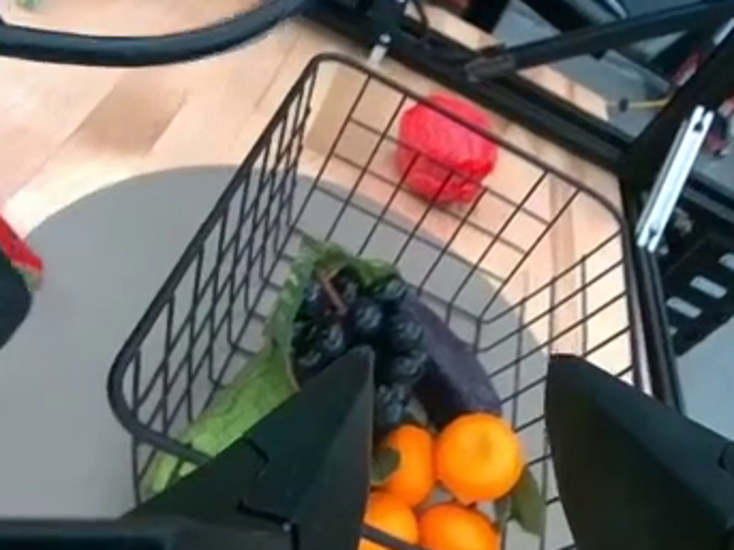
How far does the spot at (315, 525) sit from the basket at (409, 328)? Give it in centimeters. No need to be exact. Return JSON.
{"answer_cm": 27}

How far does the spot at (591, 227) sit from the spot at (313, 529)? Give it in centimeters. No need to be exact. Return JSON.
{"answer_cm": 66}

How far does the spot at (142, 116) sit from the spot at (700, 99)? Give it in centimeters. No need to be exact. Return JSON.
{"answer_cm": 55}

How far does the spot at (459, 140) sit from the spot at (640, 437)? Give it in centimeters. No need to be exact. Return JSON.
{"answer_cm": 50}

Which of the spot at (142, 116) and the basket at (409, 328) is at the greater distance from the camera? Return JSON.
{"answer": "spot at (142, 116)"}

Assess if the spot at (640, 437) is at a larger distance from the camera than the spot at (700, 99). Return JSON.
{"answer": false}

